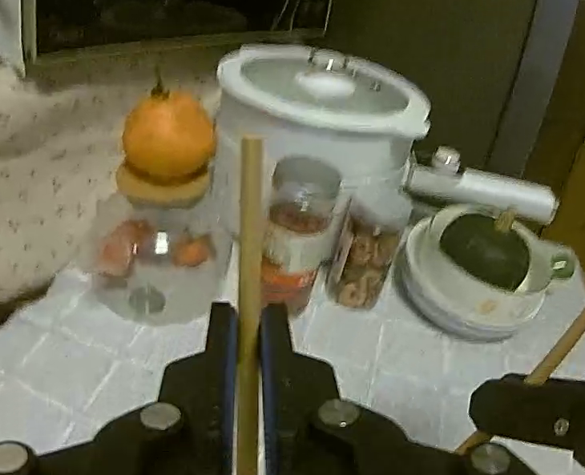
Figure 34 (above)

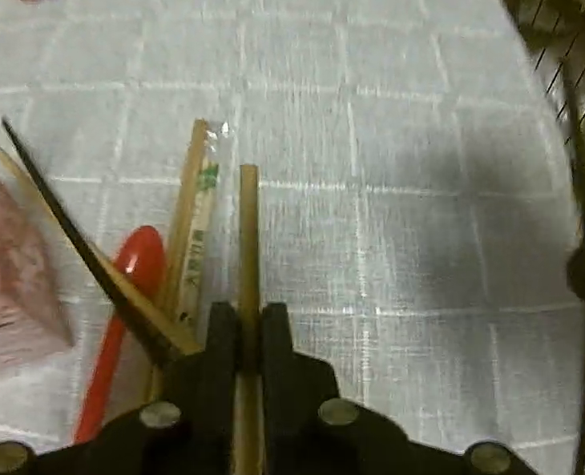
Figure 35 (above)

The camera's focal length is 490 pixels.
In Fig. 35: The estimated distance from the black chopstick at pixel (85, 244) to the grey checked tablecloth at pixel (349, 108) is 17.9 cm.
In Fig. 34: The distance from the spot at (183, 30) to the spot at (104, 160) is 20.2 cm.
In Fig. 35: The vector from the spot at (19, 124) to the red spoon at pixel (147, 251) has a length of 13.6 cm.
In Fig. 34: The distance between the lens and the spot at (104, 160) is 61.6 cm.
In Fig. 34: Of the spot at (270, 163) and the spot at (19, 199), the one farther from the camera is the spot at (19, 199).
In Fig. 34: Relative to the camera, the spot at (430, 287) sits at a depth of 48.9 cm.
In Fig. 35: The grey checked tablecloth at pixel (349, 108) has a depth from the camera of 30.2 cm.
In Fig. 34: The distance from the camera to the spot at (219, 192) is 53.8 cm.
